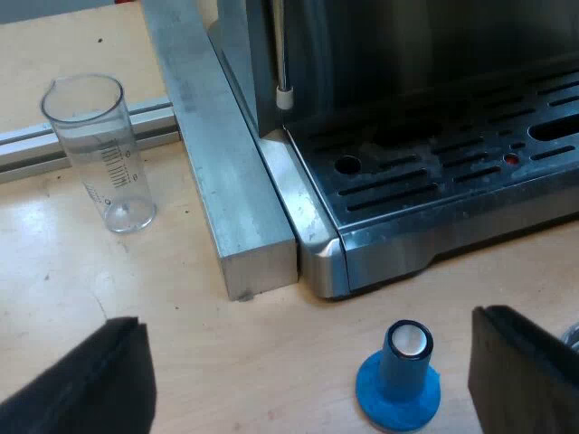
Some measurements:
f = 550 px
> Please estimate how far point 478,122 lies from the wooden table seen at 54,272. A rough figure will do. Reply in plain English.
Just about 34 cm.
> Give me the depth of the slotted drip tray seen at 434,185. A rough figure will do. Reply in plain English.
It's about 38 cm away.
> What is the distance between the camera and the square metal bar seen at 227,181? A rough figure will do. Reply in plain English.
Its depth is about 39 cm.
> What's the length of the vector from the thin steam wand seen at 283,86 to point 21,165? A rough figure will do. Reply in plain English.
I get 24 cm.
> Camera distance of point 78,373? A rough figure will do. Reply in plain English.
That's 9 cm.
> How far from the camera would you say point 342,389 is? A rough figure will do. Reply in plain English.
Approximately 34 cm.
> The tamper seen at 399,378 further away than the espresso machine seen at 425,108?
No
